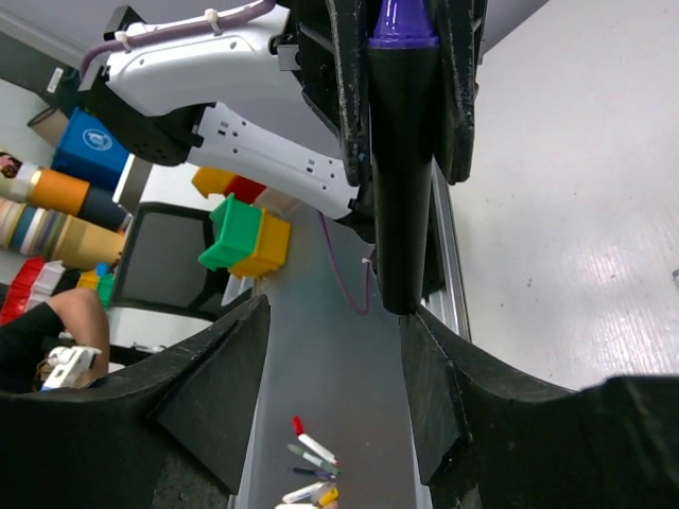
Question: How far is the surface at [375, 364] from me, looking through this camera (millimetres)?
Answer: It's roughly 606 mm from the lens.

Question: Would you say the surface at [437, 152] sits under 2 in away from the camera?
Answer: No

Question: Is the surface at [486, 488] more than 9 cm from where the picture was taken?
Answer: No

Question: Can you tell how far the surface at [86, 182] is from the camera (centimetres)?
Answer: It's about 254.2 cm away.

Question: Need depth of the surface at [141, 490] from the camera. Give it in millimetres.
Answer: The surface at [141, 490] sits about 65 mm away.

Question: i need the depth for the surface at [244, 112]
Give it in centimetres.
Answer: Looks like 78.7 cm.

